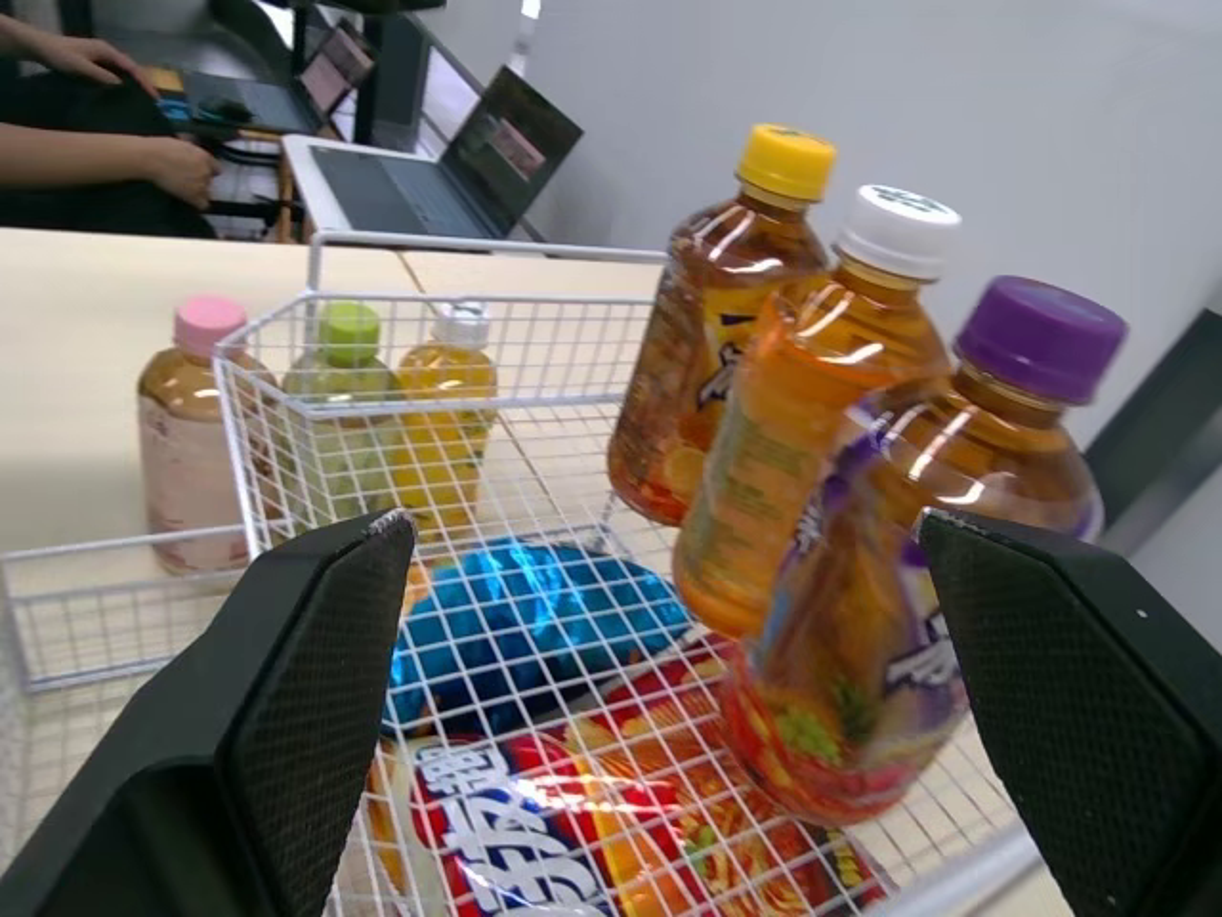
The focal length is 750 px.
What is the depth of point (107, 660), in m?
0.337
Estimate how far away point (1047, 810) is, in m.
0.076
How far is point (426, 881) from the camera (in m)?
0.246
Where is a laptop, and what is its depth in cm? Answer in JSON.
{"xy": [464, 195], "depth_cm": 117.9}
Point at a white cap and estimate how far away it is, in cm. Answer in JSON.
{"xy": [898, 230], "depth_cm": 19.6}
